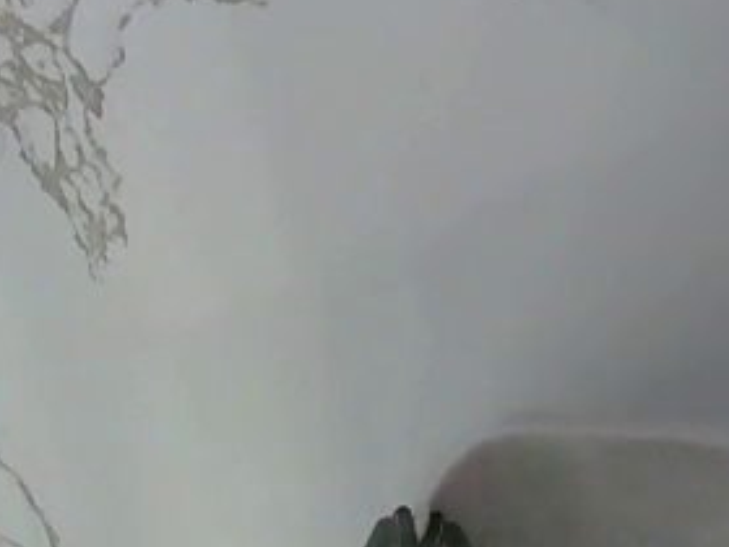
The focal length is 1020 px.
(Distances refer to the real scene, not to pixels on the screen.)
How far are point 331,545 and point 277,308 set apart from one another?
1.54 inches

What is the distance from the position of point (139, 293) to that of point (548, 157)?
7.7 centimetres

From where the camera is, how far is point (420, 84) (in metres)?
0.152

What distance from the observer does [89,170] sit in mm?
185

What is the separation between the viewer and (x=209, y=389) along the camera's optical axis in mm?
173

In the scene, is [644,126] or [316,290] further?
[316,290]

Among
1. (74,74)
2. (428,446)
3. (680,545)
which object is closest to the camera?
(680,545)

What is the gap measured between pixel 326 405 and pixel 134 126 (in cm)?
5.9

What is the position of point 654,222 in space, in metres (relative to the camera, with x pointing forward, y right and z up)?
(0.135, 0.038, 0.007)

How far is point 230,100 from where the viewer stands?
6.65 inches

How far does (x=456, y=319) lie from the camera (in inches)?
5.88

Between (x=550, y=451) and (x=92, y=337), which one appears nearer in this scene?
(x=550, y=451)

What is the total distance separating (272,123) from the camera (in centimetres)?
16.5

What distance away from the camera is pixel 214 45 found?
17.0 cm

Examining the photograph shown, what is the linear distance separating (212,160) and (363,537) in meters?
0.066

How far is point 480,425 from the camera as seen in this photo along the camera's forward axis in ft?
0.486

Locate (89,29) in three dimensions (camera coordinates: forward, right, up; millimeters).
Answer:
(184, -47, 41)

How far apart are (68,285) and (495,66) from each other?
89 millimetres

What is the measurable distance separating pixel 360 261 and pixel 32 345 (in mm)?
73

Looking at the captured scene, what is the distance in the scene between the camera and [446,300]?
15.0cm

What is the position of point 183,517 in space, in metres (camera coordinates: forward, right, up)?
(0.177, -0.032, -0.043)

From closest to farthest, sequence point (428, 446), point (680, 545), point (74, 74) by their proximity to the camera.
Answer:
point (680, 545)
point (428, 446)
point (74, 74)
